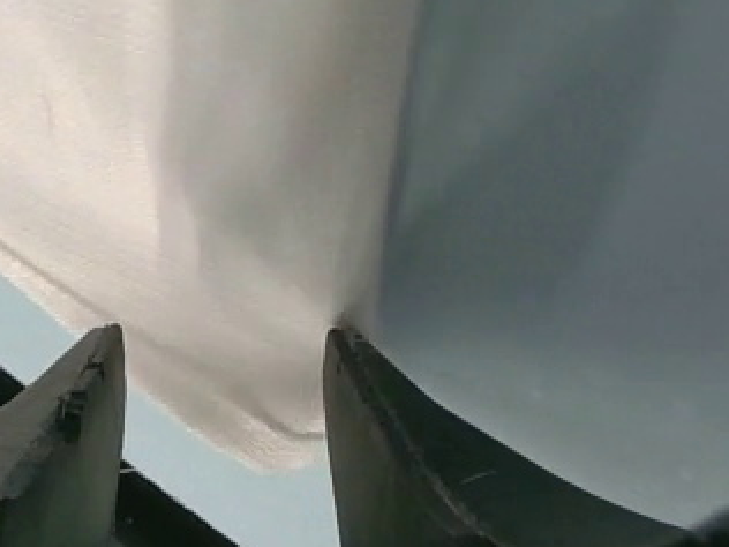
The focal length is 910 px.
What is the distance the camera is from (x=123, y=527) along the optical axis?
0.261 m

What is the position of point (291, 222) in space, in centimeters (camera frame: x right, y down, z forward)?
(-1.2, -0.8, 14.0)

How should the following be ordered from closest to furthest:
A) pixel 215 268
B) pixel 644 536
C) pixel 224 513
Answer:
pixel 644 536 < pixel 215 268 < pixel 224 513

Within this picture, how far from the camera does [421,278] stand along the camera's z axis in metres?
0.134

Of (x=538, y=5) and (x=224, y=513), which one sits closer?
(x=538, y=5)

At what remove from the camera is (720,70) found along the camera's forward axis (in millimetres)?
95

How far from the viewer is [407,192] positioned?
125 mm

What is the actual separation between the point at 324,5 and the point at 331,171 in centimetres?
2.5

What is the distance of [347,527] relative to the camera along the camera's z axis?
4.89 inches

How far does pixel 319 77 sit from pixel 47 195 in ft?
0.267

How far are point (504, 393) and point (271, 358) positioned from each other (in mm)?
46

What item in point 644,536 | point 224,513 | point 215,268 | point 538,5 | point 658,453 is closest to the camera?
point 644,536

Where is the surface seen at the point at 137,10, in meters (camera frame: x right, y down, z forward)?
(-0.035, -0.040, 0.134)

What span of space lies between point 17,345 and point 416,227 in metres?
0.150

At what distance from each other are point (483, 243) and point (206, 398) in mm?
83

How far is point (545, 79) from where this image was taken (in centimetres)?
10.5

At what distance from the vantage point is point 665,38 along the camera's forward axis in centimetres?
9.6

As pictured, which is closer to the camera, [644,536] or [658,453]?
[644,536]

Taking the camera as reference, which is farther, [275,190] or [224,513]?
[224,513]

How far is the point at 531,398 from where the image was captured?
13.4 cm

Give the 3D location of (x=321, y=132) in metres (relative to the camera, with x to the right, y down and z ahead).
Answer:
(-0.006, -0.020, 0.126)

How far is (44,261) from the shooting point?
0.193 m
